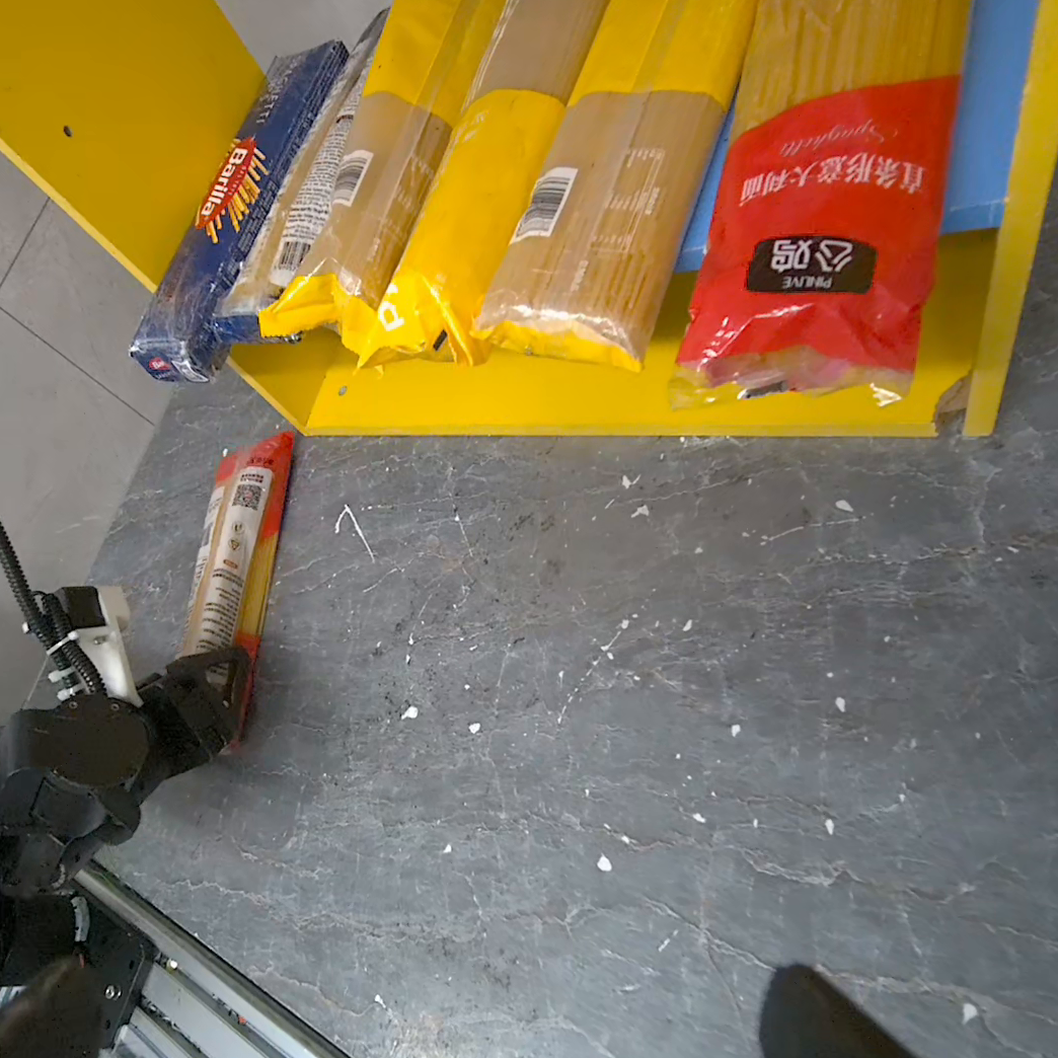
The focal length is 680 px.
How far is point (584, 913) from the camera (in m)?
0.366
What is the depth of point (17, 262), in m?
0.740
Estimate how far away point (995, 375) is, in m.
0.314
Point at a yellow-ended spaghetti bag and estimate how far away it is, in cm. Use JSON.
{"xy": [580, 284], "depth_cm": 30.1}
